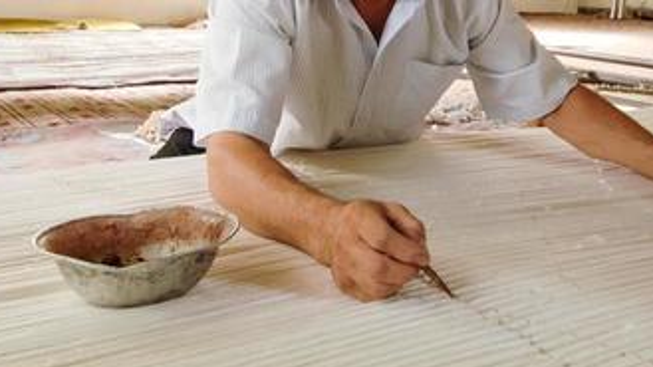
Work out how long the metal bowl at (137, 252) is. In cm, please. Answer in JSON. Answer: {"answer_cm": 19.5}
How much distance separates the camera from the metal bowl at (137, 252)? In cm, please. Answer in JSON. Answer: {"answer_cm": 138.1}
